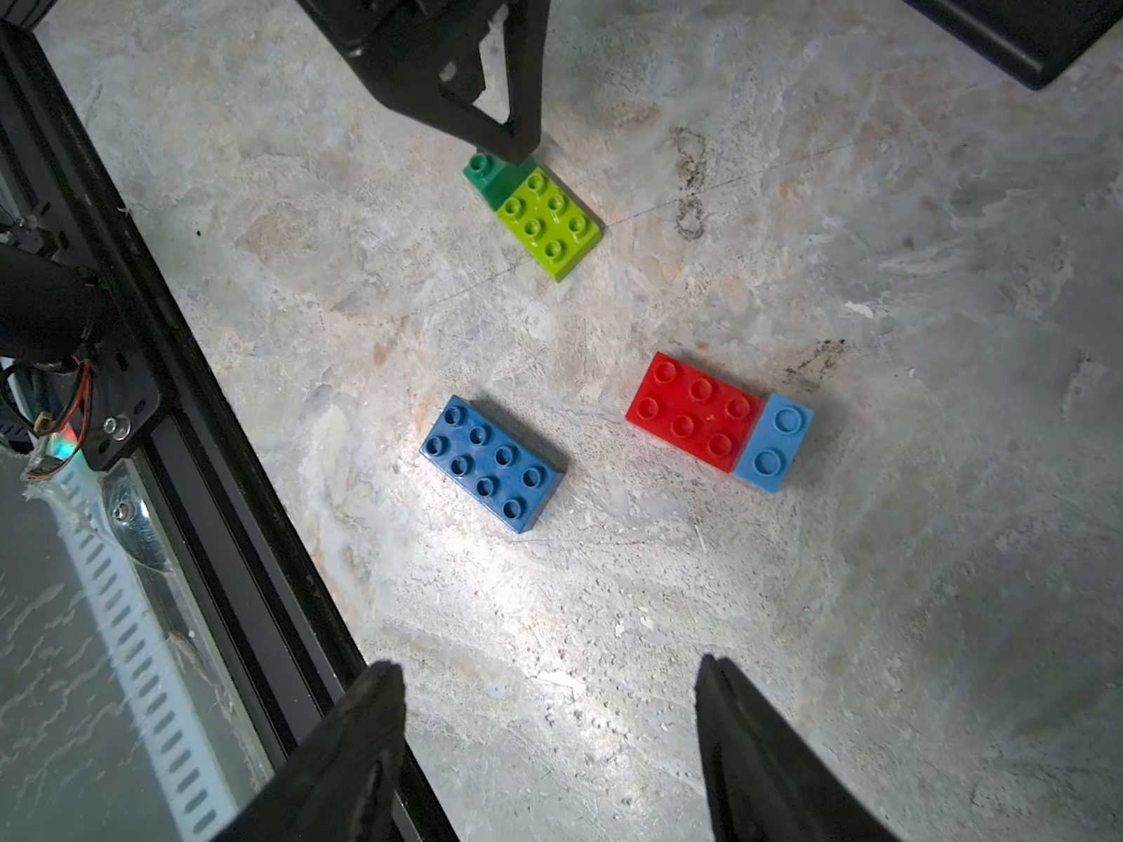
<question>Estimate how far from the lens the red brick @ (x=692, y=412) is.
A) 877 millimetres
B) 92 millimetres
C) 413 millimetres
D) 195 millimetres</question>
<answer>D</answer>
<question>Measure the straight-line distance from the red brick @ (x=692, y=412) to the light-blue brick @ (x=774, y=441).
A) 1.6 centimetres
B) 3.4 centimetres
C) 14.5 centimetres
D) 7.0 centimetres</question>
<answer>B</answer>
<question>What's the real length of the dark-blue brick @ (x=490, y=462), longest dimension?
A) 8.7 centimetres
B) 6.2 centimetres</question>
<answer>B</answer>
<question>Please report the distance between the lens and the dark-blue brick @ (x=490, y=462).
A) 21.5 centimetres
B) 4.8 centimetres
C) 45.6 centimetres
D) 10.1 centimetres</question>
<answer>A</answer>
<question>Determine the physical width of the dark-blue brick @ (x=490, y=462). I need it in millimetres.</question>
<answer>31 millimetres</answer>
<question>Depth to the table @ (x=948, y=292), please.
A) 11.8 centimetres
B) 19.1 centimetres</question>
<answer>B</answer>
